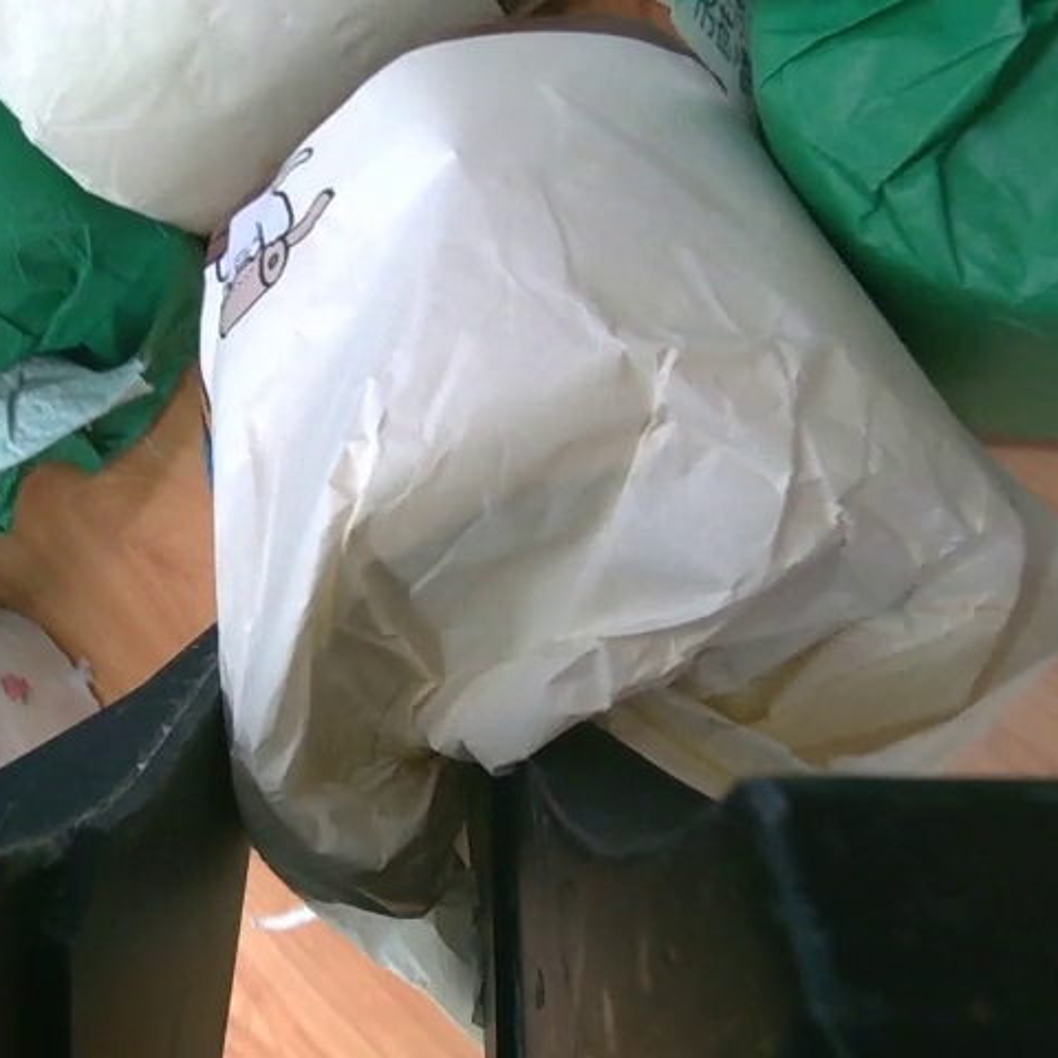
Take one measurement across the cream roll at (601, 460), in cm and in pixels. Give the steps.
True span ≈ 8.5 cm
Opposite edges: (231, 750), (846, 269)
Span in the image = √((846 − 231)² + (750 − 269)²) = 781 px
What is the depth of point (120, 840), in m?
0.075
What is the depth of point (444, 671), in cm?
9.8
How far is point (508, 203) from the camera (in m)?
0.102
